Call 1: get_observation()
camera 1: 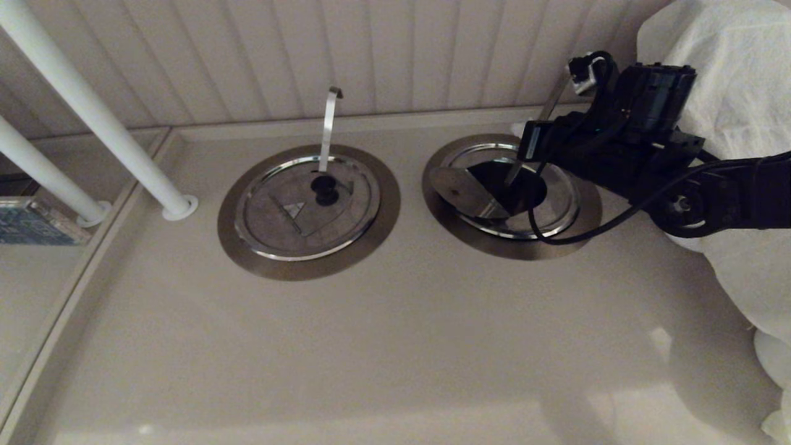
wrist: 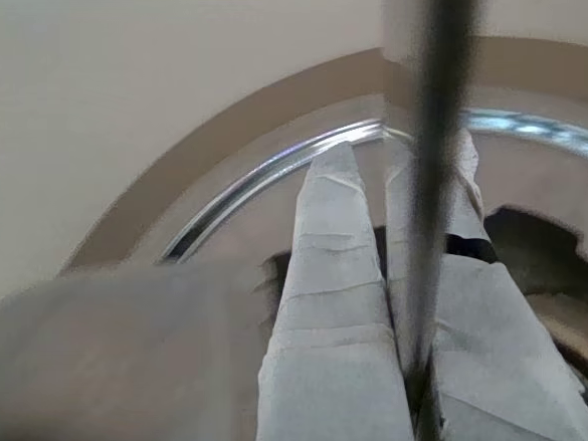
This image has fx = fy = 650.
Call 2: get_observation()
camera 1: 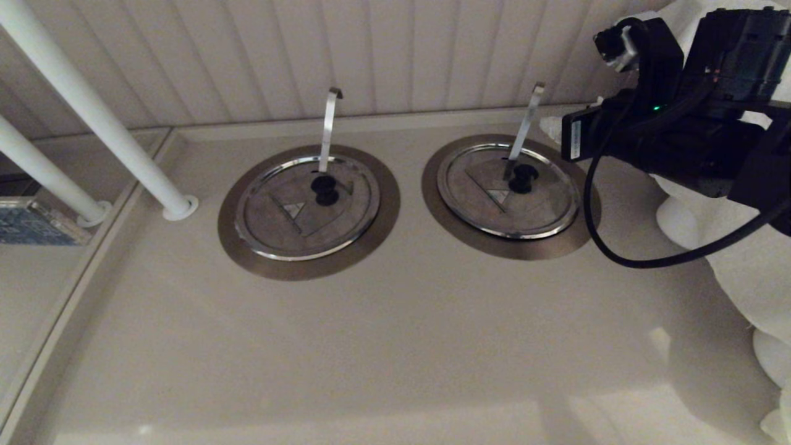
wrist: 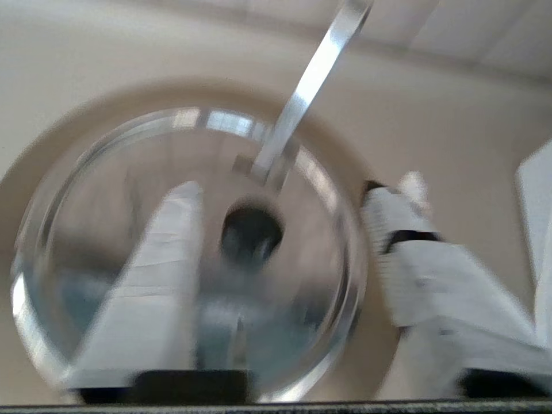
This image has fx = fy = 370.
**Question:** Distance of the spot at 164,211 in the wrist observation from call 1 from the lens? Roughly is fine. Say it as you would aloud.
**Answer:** Twenty-seven centimetres.

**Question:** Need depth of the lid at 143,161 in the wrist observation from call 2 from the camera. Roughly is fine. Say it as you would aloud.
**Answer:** Thirty centimetres.

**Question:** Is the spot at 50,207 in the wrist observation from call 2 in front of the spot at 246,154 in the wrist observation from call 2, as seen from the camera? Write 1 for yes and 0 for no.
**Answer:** 1

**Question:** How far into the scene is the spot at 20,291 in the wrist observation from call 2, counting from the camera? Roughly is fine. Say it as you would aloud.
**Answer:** Twenty-three centimetres.

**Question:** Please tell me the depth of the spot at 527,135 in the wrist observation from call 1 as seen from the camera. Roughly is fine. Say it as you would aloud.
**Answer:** Twenty-five centimetres.

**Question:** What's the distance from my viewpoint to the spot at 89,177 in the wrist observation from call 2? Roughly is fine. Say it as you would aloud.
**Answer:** Twenty-eight centimetres.

